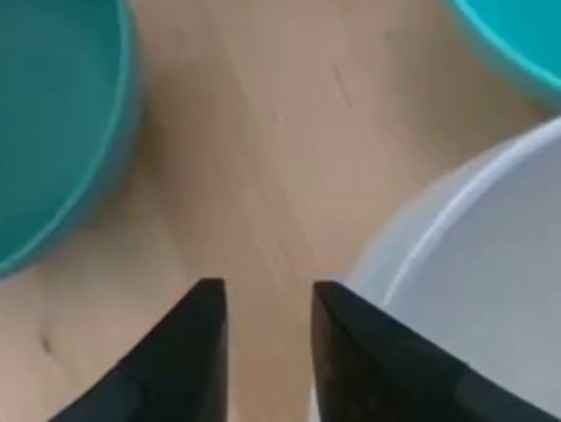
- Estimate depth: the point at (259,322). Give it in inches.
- ~9.4 in.
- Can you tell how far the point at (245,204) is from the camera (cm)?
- ~24.6 cm.
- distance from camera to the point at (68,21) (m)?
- ~0.248 m.
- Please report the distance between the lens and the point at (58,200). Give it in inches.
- ~9.6 in.
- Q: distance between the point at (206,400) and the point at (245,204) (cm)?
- ~17.8 cm.
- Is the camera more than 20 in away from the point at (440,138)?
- Nope.
